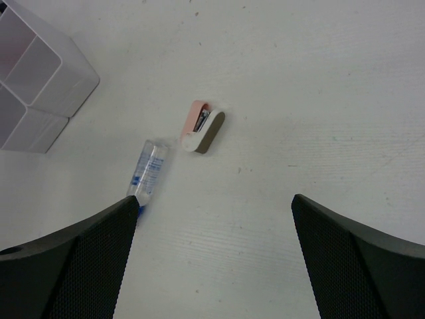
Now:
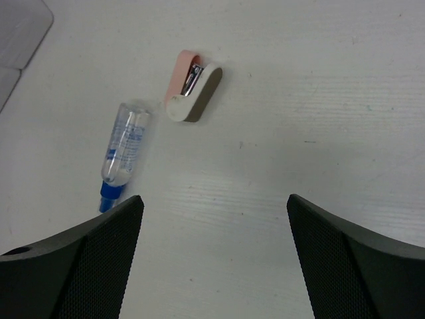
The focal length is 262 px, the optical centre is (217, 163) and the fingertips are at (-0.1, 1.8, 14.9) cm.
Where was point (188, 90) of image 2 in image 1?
[199, 128]
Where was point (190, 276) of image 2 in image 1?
[196, 288]
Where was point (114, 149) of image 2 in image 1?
[138, 176]
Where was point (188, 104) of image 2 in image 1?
[199, 138]
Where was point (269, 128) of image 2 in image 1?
[261, 156]
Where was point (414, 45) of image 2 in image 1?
[361, 94]
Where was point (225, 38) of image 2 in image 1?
[227, 92]
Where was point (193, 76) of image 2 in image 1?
[203, 118]
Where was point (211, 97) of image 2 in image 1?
[216, 134]
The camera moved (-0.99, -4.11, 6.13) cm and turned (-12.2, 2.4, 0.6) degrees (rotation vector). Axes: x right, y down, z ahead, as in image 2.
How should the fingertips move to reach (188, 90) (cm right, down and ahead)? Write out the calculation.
Match in image 1: (199, 128)
Lens distortion: small
Corrected for the turn = (199, 128) rotated by (12.2, -2.4, -0.6) degrees = (186, 69)
Parallax in y = 69 - 90 = -21 px
Pixels from centre = 69 - 163 = -94 px
Depth = (focal length · move down - pixels from centre · move ahead) / parallax = (262 · (-4.11) - (-94) · 6.13) / (-21) = (-1076.82 - (-576.22)) / (-21) = -500.6 / (-21) = 23.8 cm
Right of the camera = (x - centre x) · depth / focal length = (188 - 217) · 23.8 / 262 = -2.6 cm
Down from the camera = (y - centre y) · depth / focal length = (90 - 163) · 23.8 / 262 = -6.6 cm
Offset = (right, down, depth) - fingertips = (-2.6, -6.6, 23.8) - (-0.1, 1.8, 14.9) = (-2.5, -8.4, 8.9) cm
Between the fingers? no
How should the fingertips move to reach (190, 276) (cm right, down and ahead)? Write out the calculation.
Match in image 1: (196, 288)
Lens distortion: small
Corrected for the turn = (196, 288) rotated by (12.2, -2.4, -0.6) degrees = (188, 226)
Parallax in y = 226 - 276 = -50 px
Pixels from centre = 226 - 163 = 63 px
Depth = (focal length · move down - pixels from centre · move ahead) / parallax = (262 · (-4.11) - 63 · 6.13) / (-50) = (-1076.82 - 386.19) / (-50) = -1463.01 / (-50) = 29.3 cm
Right of the camera = (x - centre x) · depth / focal length = (190 - 217) · 29.3 / 262 = -3.0 cm
Down from the camera = (y - centre y) · depth / focal length = (276 - 163) · 29.3 / 262 = 12.6 cm
Offset = (right, down, depth) - fingertips = (-3.0, 12.6, 29.3) - (-0.1, 1.8, 14.9) = (-2.9, 10.8, 14.4) cm
Between the fingers? no
